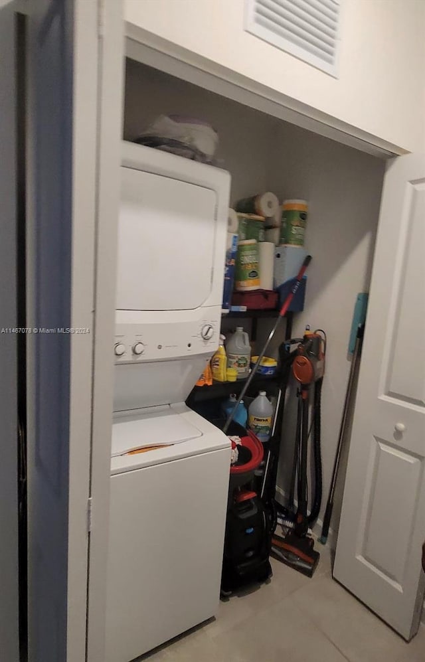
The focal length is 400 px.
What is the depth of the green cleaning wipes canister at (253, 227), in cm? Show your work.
Edges: (251, 214), (251, 240)
True size ≈ 13.1 cm
Size in pixels = 240 - 214 = 26 px
Depth = focal length * true size / size in pixels = 400 * 13.1 / 26 = 201.5 cm
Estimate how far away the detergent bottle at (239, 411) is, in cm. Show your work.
Edges: (231, 394), (244, 428)
True size ≈ 19.5 cm
Size in pixels = sqrt((244 - 231)^2 + (428 - 394)^2) = 36 px
Depth = focal length * true size / size in pixels = 400 * 19.5 / 36 = 216.7 cm
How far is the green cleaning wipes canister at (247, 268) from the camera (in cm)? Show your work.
Edges: (247, 240), (247, 291)
True size ≈ 25.4 cm
Size in pixels = 291 - 240 = 51 px
Depth = focal length * true size / size in pixels = 400 * 25.4 / 51 = 199.2 cm
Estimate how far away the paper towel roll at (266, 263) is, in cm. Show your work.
Edges: (266, 241), (266, 290)
True size ≈ 25.1 cm
Size in pixels = 290 - 241 = 49 px
Depth = focal length * true size / size in pixels = 400 * 25.1 / 49 = 204.9 cm
